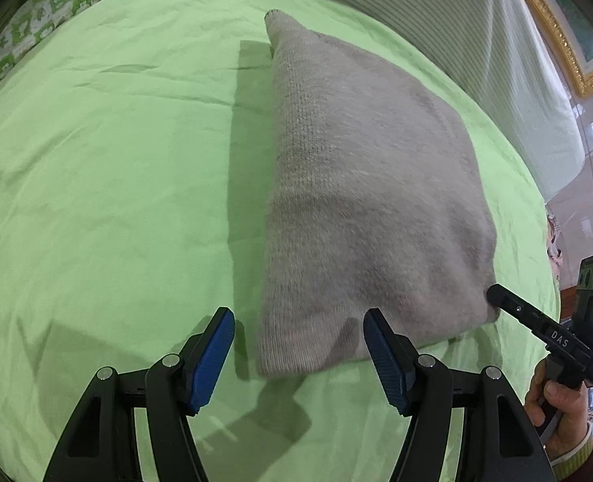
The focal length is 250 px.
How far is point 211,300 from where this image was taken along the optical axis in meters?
0.14

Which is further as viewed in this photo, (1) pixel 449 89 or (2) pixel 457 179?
(1) pixel 449 89

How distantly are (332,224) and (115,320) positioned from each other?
0.14m

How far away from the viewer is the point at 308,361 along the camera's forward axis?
119 millimetres

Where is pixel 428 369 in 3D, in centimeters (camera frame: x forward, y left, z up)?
(6.5, -4.4, -4.2)

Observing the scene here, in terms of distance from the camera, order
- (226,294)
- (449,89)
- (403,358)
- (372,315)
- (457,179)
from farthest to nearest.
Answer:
(449,89) → (457,179) → (226,294) → (372,315) → (403,358)

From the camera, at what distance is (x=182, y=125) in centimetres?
16.0

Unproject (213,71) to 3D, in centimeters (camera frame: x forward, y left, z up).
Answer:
(18.3, 7.9, 16.1)

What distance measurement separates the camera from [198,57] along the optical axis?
0.590ft

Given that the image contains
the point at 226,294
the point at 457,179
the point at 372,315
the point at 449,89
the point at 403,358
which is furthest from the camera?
the point at 449,89

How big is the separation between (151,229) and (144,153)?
59 millimetres

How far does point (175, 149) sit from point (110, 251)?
0.09 meters

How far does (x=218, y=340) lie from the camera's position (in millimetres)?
92

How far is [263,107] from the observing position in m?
0.19

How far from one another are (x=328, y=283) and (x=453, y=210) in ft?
0.44

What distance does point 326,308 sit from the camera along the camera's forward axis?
129 millimetres

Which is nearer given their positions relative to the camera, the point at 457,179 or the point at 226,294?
the point at 226,294

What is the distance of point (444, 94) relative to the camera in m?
0.37

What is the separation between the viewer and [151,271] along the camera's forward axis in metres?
0.13

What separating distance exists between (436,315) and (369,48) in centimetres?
39.3

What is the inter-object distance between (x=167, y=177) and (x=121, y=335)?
0.11 metres

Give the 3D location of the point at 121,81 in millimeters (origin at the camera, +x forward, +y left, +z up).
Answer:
(144, 158, 146)

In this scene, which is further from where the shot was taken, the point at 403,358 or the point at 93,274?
the point at 93,274
